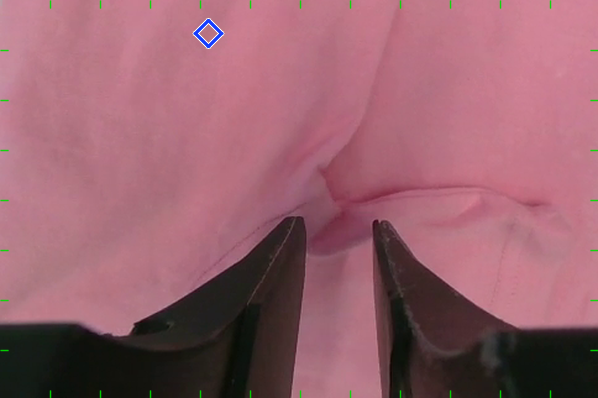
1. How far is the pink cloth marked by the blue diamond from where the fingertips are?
Roughly 75 millimeters.
